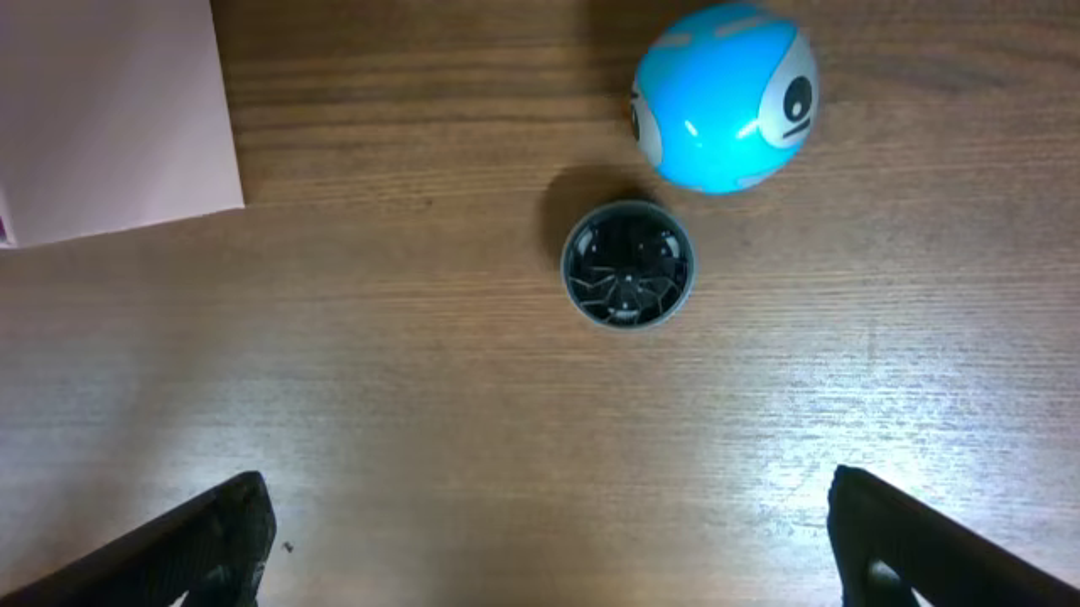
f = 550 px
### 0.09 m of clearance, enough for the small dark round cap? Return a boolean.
true

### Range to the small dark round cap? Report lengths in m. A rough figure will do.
0.21 m

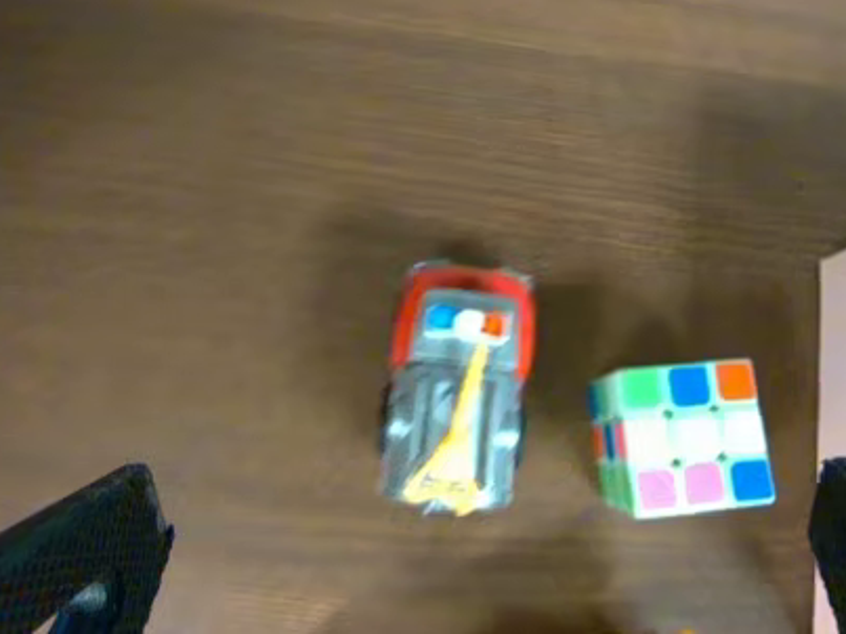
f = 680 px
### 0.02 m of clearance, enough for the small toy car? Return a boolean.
false

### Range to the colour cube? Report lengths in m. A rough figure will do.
0.27 m

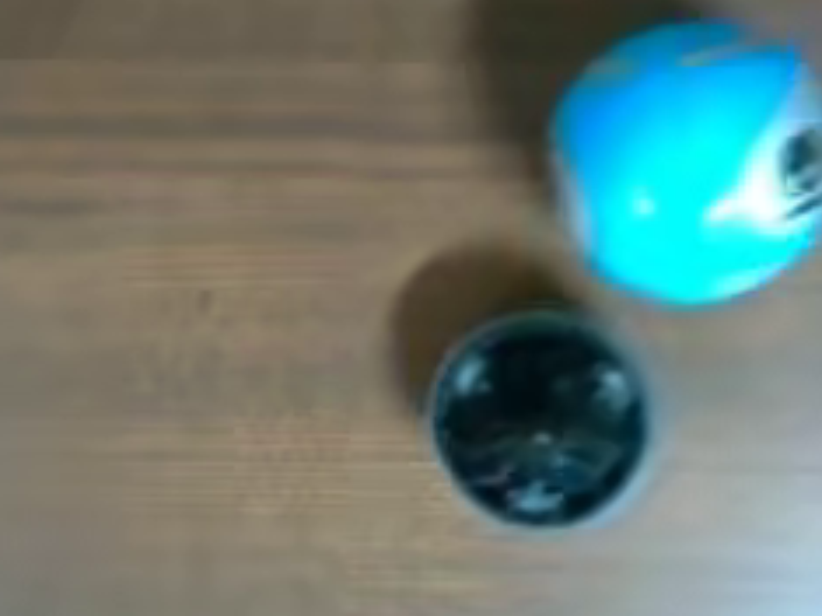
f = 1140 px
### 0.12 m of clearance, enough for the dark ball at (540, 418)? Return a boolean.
true

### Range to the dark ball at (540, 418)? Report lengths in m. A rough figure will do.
0.26 m

